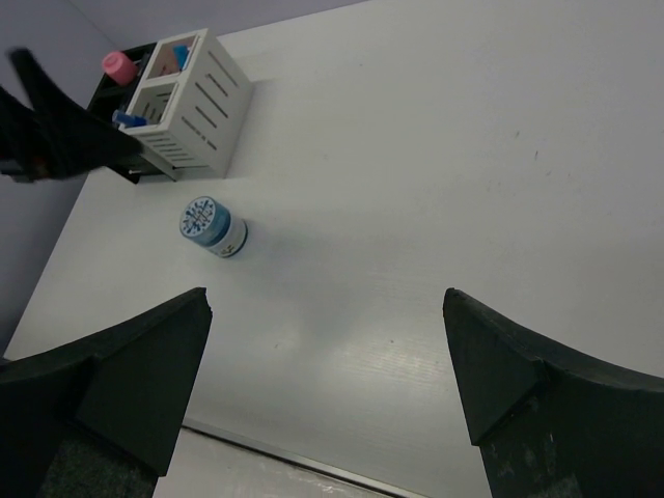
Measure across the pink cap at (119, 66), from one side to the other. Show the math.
Physical span ≈ 4.1 cm
Edges: (110, 77), (128, 58)
Span in pixels = √((128 - 110)² + (77 - 58)²) = 26 px
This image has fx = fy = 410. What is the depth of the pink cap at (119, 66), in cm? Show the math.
Distance from the camera = focal length × physical span / span in pixels = 410 × 4.1 / 26 = 64.7 cm
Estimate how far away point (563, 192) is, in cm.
43.2
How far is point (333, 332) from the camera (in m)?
0.476
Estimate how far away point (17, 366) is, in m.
0.078
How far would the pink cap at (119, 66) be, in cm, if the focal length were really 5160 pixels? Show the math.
Distance from the camera = focal length × physical span / span in pixels = 5160 × 4.1 / 26 = 813.7 cm
